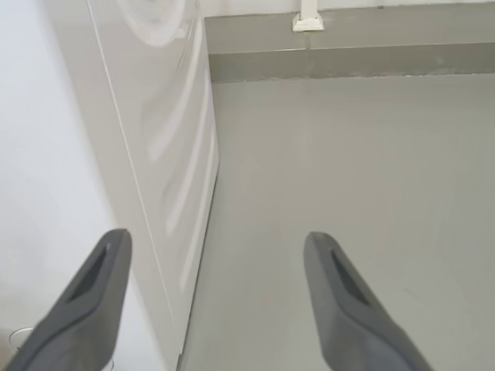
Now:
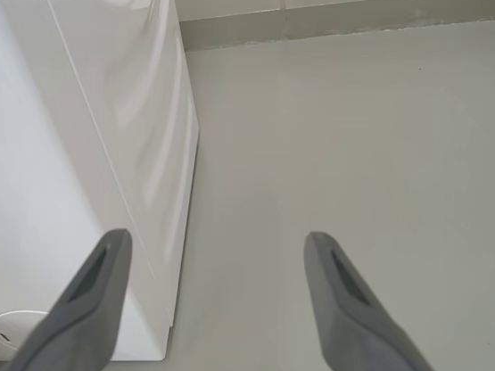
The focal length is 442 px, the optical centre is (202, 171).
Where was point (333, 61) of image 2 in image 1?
[353, 103]
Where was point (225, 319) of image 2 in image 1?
[233, 352]
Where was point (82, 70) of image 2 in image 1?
[123, 110]
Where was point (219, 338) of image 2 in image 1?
[226, 370]
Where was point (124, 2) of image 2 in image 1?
[163, 43]
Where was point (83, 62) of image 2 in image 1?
[124, 103]
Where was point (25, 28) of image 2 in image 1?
[79, 75]
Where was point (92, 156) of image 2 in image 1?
[124, 189]
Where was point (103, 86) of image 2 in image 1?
[139, 123]
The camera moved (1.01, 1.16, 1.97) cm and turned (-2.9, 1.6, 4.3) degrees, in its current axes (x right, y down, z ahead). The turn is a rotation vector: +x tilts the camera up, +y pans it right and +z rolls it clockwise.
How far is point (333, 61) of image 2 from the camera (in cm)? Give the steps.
In image 1: (353, 103)
Lens distortion: small
Without the rotation = (353, 103) rotated by (2.9, -1.6, -4.3) degrees = (334, 70)
Disparity in y = 70 - 61 = 9 px, too small to triangulate
Depth by eye ≈ 85.7 cm
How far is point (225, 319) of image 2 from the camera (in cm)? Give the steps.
In image 1: (233, 352)
Lens distortion: small
Without the rotation = (233, 352) rotated by (2.9, -1.6, -4.3) degrees = (233, 324)
Disparity in x = 233 - 225 = 8 px, too small to triangulate
Depth by eye ≈ 48.5 cm
